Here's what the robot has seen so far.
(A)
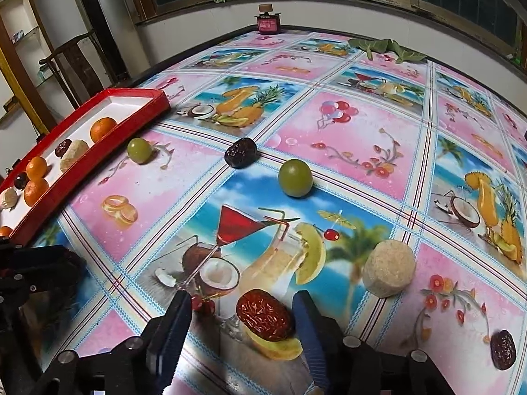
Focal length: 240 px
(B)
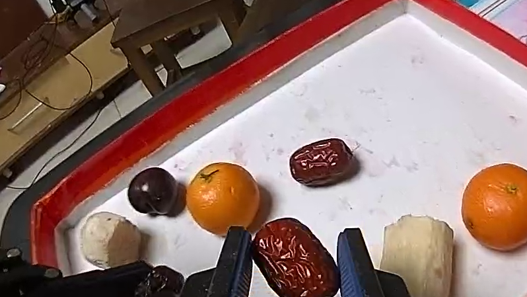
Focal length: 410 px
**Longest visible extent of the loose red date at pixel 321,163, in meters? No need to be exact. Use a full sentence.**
In the real world, the longest dimension of the loose red date at pixel 321,163 is about 0.03 m.

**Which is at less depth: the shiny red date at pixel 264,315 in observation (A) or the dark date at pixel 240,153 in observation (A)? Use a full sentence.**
Out of the shiny red date at pixel 264,315 in observation (A) and the dark date at pixel 240,153 in observation (A), closest to the camera is the shiny red date.

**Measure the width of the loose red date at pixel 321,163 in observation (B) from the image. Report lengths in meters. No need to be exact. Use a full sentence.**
In reality, the loose red date at pixel 321,163 in observation (B) is 0.02 m wide.

